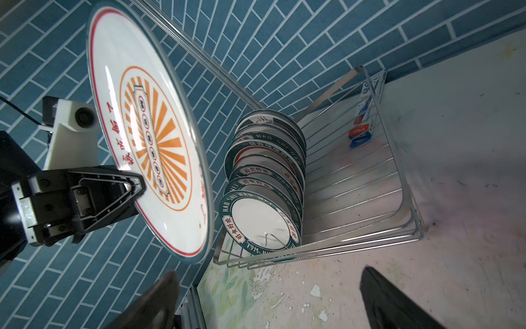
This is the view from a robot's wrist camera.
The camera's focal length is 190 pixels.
The sideways correction needed to align the end effector with the rack located at column 355, row 182 is 17.9 cm right.
Along the camera's viewing axis, the rack located at column 355, row 182 is 36.9 cm out.
